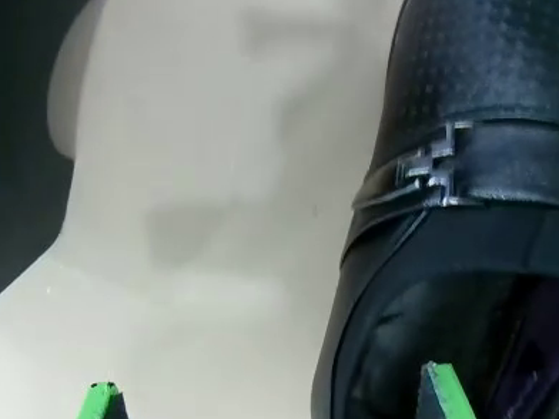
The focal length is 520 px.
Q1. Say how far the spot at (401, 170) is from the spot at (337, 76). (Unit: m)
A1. 0.072m

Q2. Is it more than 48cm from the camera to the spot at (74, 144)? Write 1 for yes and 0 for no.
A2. 0

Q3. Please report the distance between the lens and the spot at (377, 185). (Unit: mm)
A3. 146mm

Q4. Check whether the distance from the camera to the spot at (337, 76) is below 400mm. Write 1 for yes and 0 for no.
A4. 1

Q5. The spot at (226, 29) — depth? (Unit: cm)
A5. 19.8cm

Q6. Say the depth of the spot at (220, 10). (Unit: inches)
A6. 7.7in

